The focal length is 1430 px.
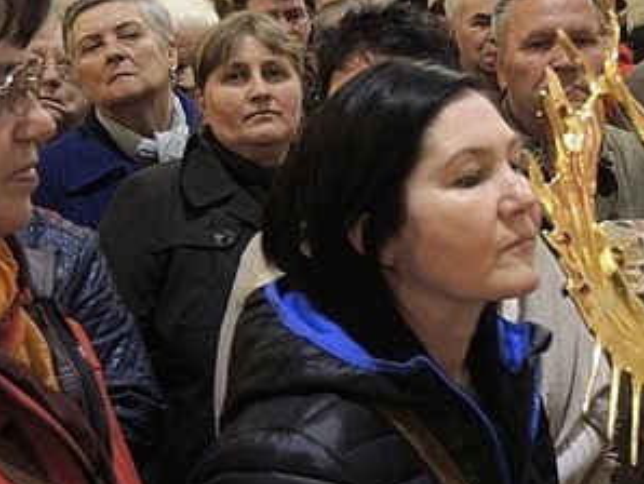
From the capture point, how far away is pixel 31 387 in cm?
159

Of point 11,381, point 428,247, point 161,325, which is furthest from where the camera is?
point 161,325

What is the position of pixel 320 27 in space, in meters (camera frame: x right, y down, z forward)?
(0.00, -0.60, 3.98)

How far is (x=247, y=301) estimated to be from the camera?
1.96 meters

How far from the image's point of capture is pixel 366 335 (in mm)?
1866

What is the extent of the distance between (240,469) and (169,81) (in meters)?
2.38

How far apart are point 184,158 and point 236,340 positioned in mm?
1341

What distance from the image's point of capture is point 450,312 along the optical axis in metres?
1.93

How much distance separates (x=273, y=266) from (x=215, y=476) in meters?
0.42

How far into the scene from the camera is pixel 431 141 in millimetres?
1892

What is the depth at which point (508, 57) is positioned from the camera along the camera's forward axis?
3.58 meters

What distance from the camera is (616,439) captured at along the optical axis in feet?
9.07

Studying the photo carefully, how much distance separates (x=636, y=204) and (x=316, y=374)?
1.57 meters

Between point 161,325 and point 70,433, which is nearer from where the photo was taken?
point 70,433

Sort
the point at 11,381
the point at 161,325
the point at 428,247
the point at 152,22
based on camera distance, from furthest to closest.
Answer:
the point at 152,22 > the point at 161,325 > the point at 428,247 > the point at 11,381

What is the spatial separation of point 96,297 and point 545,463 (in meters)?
0.77

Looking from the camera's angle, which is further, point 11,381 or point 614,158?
point 614,158

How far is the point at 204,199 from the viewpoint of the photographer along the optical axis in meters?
3.09

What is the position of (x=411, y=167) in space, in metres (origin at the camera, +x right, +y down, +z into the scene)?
(0.12, -0.10, 1.89)

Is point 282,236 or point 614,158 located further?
point 614,158

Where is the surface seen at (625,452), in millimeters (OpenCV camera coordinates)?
(616, 429, 2866)

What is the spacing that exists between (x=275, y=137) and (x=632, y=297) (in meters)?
1.69

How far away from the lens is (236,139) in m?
3.24
